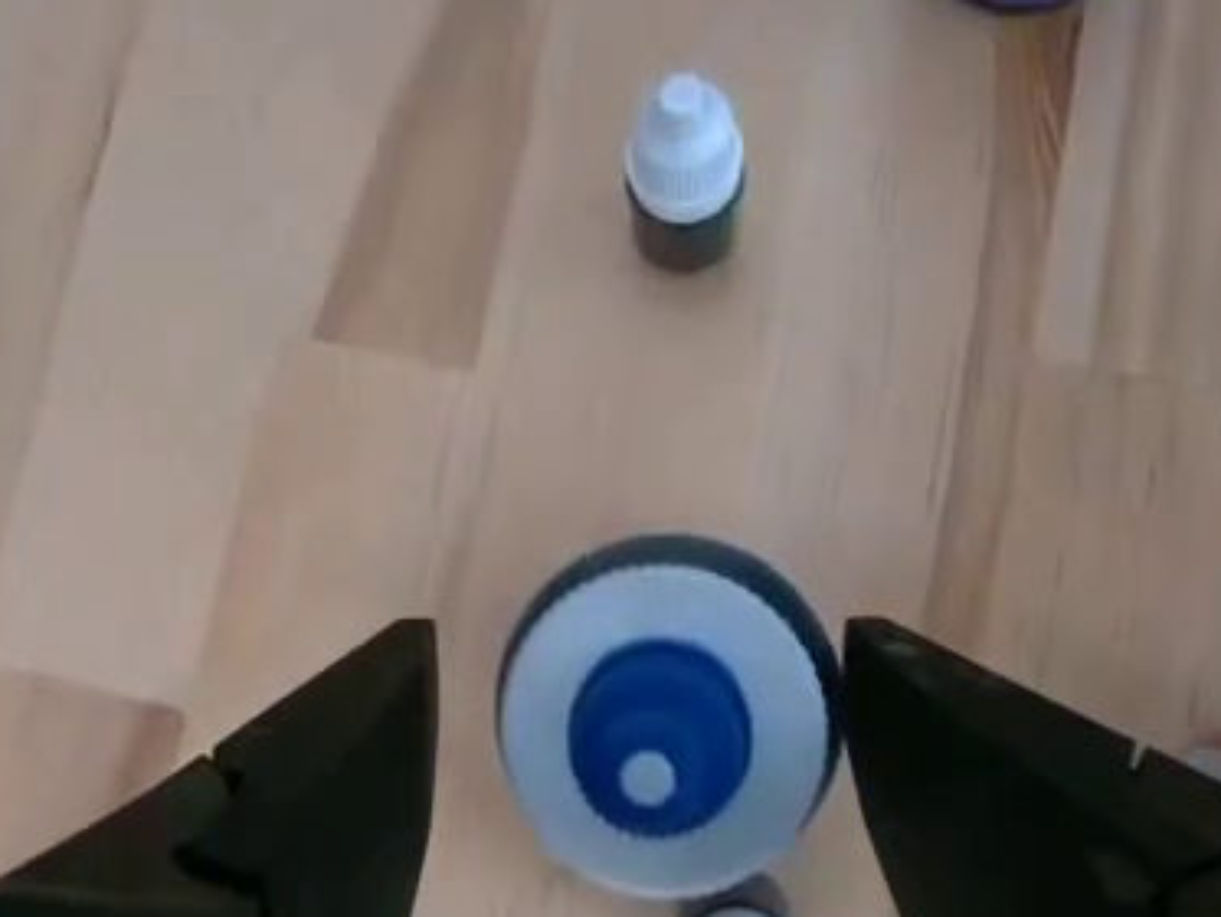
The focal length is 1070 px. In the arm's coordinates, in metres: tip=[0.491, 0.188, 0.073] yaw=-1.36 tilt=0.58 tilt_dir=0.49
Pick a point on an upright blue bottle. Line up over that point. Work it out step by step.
Upright blue bottle: at (662, 718)
Going straight down, the gripper lands at: (653, 663)
Error right in the image ≈ 0.002 m
Error up in the image ≈ -0.006 m
Image right, in the arm's axes = (cos(yaw), sin(yaw)) = (cos(-1.36), sin(-1.36)) = (0.209, -0.978)
Image up, in the arm's axes = (-sin(yaw), cos(yaw)) = (0.978, 0.209)
Move = error right × image right + error up × image up = 0.002 × (0.209, -0.978) + (-0.006) × (0.978, 0.209) = (-0.005, -0.003) m
Target = tip + move = (0.491, 0.188) + (-0.005, -0.003) = (0.486, 0.185) m
Length of the move = √((-0.005)² + (-0.003)²) = 0.006 m
Lined up to begin with (within 0.02 m)? 0.006 < 0.02, so yes
